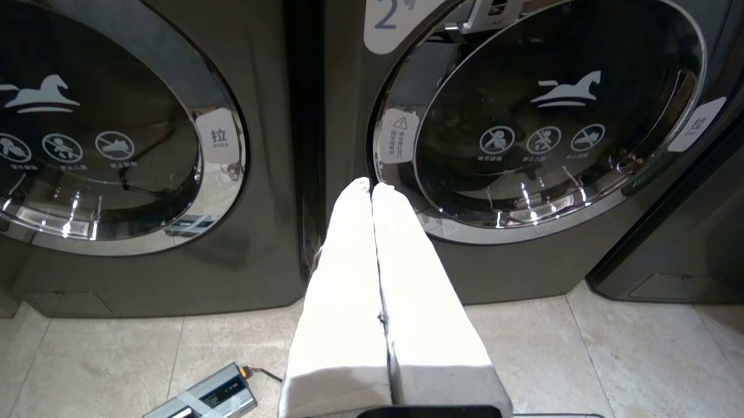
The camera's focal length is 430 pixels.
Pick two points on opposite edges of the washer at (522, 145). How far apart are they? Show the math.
Actual size ≈ 63.2 cm
Edge pixels: (326, 145), (706, 145)
Size in the image = 706 − 326 = 380 px
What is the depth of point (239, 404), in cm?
89.0
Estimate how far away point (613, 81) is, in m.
0.59
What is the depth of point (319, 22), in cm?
53.0
